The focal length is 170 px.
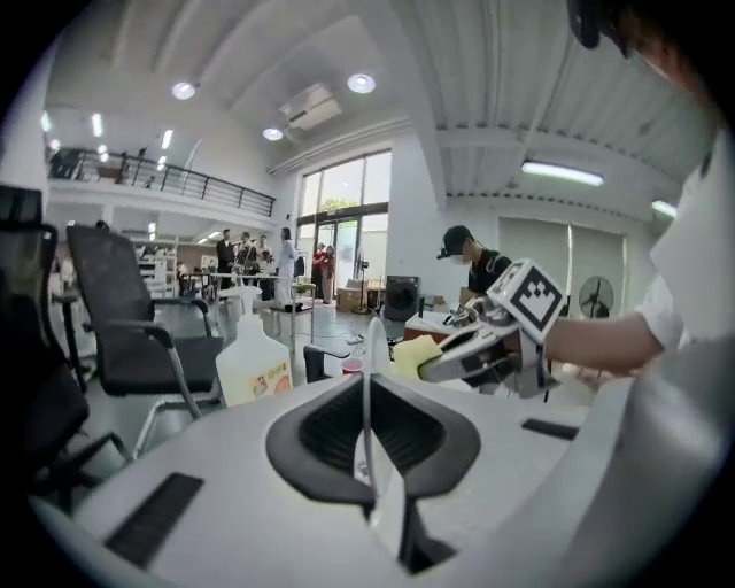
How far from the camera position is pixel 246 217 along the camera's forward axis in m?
4.724

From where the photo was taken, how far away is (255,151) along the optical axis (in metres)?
4.208

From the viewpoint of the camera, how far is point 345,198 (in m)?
4.818

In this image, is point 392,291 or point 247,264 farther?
point 392,291

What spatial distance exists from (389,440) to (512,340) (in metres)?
0.158

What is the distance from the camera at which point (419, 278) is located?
10.185 ft

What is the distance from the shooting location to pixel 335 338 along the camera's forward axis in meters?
2.195

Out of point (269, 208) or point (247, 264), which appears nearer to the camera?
point (247, 264)

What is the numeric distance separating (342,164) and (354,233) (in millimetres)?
2454

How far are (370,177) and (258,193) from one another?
12.593 feet

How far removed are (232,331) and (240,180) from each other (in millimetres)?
5139

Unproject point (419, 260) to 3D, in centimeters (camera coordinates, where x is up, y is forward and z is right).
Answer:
(69.2, 369.5, 120.4)

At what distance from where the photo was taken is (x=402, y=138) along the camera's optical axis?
11.750ft

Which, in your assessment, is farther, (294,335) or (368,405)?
(294,335)

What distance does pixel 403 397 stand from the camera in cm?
7.4

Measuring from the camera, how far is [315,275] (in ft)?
16.088

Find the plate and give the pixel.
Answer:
[377,349]

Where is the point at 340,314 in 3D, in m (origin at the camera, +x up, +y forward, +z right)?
(-0.481, 3.594, -0.521)
